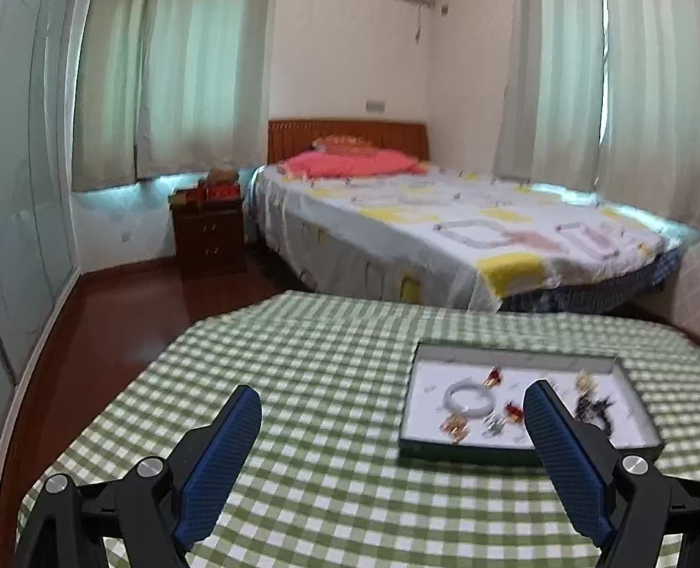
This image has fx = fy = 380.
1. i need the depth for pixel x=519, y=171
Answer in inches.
83.1 in.
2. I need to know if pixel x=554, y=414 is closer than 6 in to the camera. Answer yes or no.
Yes.
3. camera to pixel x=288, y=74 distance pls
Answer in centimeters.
238.7 cm.
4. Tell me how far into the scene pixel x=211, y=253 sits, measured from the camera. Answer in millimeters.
2201 mm.
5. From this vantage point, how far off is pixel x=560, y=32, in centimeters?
157.3 cm.
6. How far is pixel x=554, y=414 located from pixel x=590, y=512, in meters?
0.032 m.
